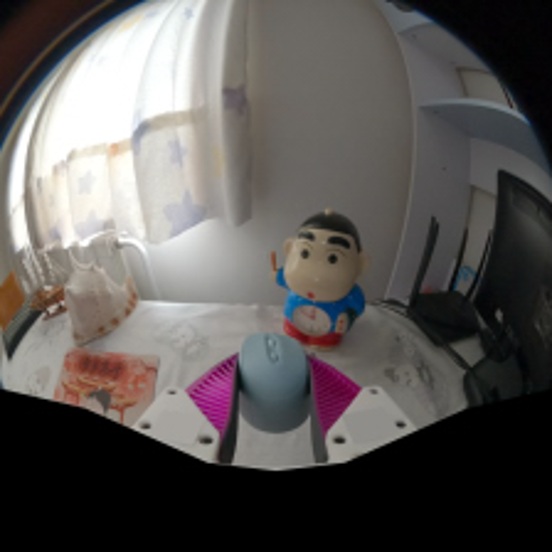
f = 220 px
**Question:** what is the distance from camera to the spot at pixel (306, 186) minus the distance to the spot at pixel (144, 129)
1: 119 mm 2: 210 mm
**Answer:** 2: 210 mm

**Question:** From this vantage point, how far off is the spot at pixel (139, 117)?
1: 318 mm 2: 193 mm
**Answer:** 1: 318 mm

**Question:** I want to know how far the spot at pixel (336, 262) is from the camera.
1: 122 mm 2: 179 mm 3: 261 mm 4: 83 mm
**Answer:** 3: 261 mm

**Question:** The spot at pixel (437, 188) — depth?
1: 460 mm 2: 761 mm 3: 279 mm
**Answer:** 1: 460 mm

